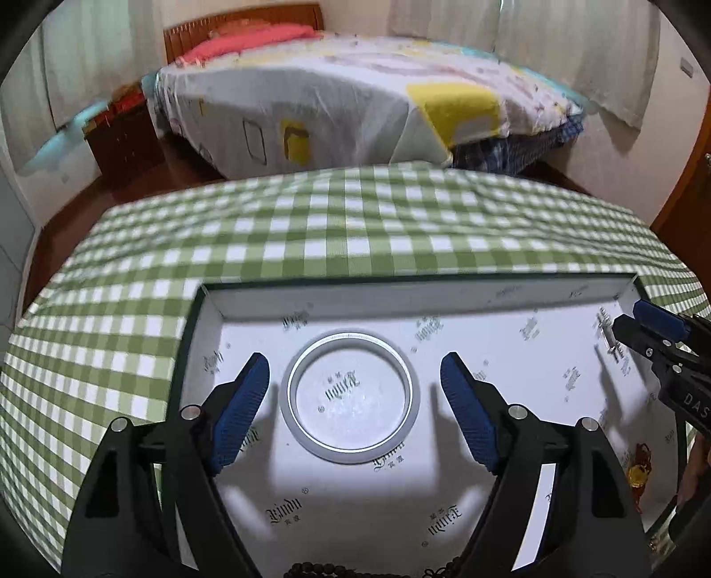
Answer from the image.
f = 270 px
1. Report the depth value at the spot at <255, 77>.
0.398 m
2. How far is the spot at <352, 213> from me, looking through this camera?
0.212 m
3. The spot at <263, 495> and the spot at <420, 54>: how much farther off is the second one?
0.470 m
